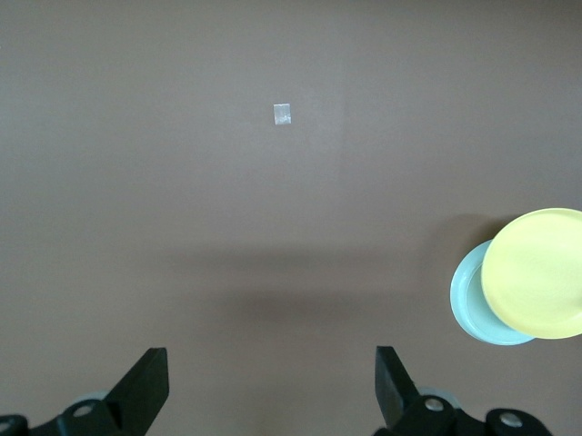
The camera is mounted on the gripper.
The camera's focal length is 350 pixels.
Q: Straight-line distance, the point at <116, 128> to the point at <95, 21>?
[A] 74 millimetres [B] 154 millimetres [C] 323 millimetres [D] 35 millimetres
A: B
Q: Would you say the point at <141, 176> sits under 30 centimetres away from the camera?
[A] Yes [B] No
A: B
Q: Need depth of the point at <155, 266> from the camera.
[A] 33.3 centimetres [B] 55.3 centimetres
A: B
